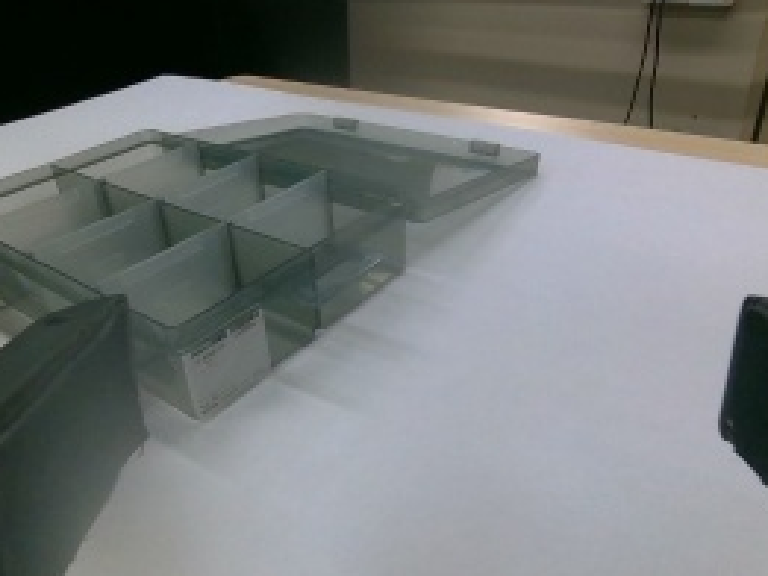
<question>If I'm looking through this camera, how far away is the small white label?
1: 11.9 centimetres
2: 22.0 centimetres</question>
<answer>2</answer>
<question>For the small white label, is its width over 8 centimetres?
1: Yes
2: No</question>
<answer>2</answer>
